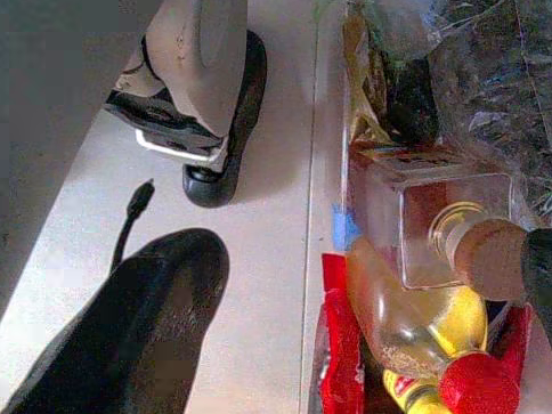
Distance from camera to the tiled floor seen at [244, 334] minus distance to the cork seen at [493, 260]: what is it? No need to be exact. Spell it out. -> five hundred twenty-three millimetres
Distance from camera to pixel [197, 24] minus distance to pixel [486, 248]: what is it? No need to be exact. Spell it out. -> seventy-seven millimetres
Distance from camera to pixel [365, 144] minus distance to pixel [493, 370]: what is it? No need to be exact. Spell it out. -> one hundred twenty-four millimetres
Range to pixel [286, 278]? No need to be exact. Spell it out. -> six hundred forty-six millimetres
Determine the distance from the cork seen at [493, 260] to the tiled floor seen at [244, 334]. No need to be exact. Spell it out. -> five hundred sixty millimetres
